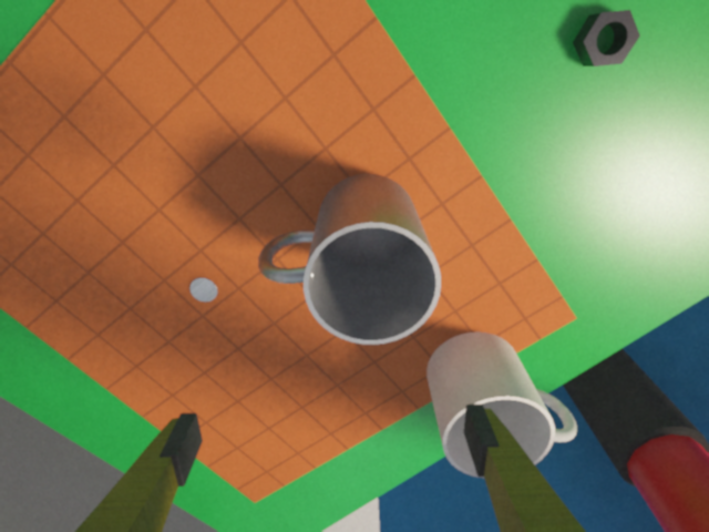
I need to move sideways to line up with the point at (22,318), and the move is 293 mm to the left.
I need to move sideways to line up with the mug at (363,264), and the move is 19 mm to the right.
I need to move sideways to line up with the nut at (619,42), and the move is 192 mm to the right.
I need to move sideways to line up with the coin at (204,289), and the move is 121 mm to the left.
I need to move sideways to line up with the mug at (486,379), and the move is 115 mm to the right.
I need to move sideways to line up with the point at (104,1), and the move is 157 mm to the left.
From the wrist cam's viewpoint, getting the tool on the nut at (619,42) means going up.
Lining up the fingers on the point at (433,19) means moving them 65 mm to the right and 156 mm up.
